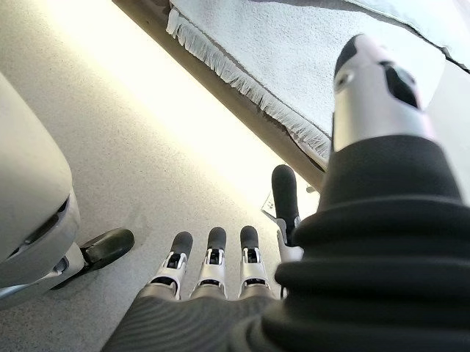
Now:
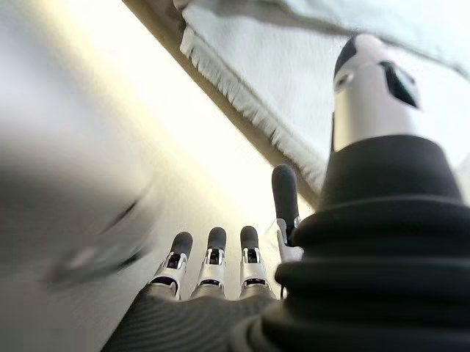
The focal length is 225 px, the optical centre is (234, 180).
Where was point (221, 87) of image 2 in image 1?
[208, 62]
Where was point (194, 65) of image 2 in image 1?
[181, 44]
